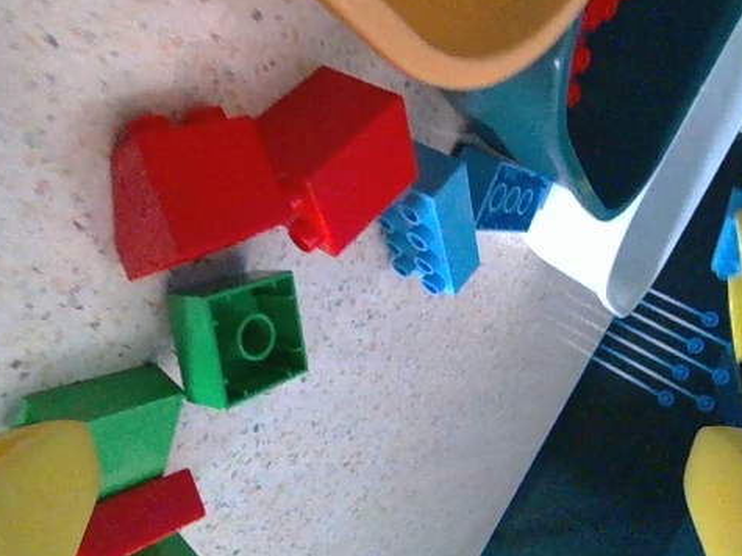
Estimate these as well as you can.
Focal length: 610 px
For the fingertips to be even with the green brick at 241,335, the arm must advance 7.3 cm.
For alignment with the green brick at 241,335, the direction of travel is left.
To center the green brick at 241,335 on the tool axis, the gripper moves 4.3 cm left and 3.2 cm down.
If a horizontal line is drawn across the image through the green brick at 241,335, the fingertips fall below it.
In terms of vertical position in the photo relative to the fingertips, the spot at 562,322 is further up.
